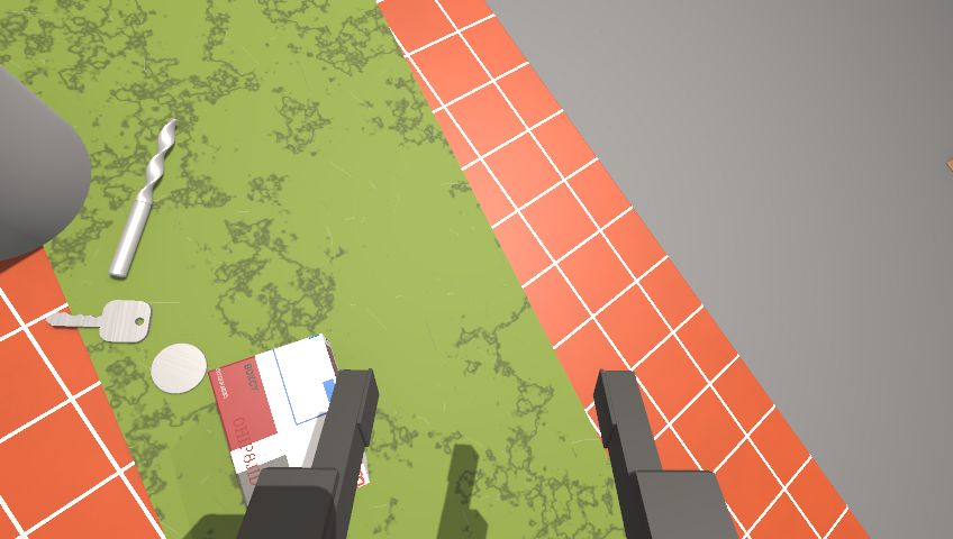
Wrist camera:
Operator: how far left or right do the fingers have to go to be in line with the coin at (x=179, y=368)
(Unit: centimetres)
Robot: Left 15.3cm
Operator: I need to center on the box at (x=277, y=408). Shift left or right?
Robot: Left
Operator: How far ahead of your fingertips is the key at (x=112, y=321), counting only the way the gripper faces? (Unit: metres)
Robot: 0.068m
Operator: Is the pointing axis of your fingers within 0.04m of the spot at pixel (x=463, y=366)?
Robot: No
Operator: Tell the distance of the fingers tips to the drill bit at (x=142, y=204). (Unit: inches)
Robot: 8.4in
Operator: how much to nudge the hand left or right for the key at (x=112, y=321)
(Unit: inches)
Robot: Left 7.2in
